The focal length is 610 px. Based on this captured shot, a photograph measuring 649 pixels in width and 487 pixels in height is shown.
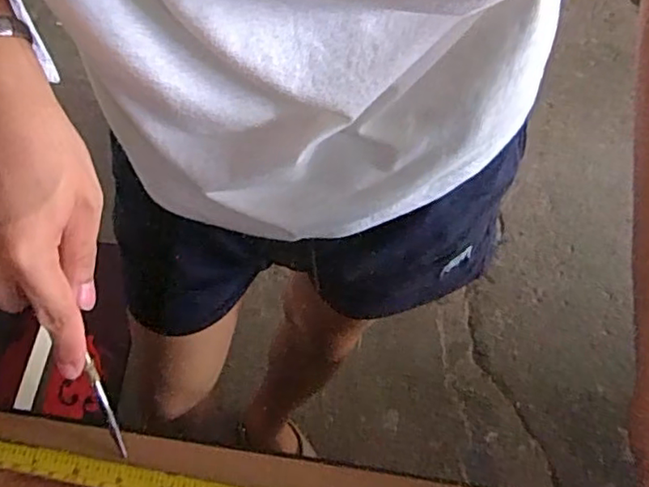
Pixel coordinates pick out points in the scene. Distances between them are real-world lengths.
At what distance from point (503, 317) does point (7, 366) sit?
38.96 inches

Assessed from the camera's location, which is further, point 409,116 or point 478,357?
point 478,357

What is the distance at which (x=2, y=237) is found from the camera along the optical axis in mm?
275

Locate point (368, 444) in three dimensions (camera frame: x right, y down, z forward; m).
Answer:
(0.076, 0.362, 1.122)

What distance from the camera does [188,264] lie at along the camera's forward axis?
1.631ft

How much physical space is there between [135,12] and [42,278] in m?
0.138

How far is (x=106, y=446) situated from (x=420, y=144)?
27.3cm

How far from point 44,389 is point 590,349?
1.091 m

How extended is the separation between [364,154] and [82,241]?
0.187 metres

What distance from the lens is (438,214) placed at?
47.7cm

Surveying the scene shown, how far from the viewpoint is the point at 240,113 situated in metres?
0.349

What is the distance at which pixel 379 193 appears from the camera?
425 millimetres

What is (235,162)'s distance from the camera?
374mm

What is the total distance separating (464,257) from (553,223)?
97.8cm

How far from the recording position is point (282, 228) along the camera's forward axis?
42.7 centimetres

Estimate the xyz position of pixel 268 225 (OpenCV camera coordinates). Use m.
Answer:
(-0.041, -0.014, 0.430)

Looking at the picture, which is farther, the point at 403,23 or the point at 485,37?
the point at 485,37

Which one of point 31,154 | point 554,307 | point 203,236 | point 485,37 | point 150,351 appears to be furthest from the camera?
point 554,307

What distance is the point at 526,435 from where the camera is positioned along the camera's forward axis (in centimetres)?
120.2

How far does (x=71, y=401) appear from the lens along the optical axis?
3.620 ft

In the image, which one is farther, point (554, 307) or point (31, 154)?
point (554, 307)

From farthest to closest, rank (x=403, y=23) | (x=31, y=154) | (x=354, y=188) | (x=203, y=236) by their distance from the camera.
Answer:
(x=203, y=236) > (x=354, y=188) > (x=403, y=23) > (x=31, y=154)

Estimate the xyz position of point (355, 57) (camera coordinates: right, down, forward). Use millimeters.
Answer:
(16, -100, 325)
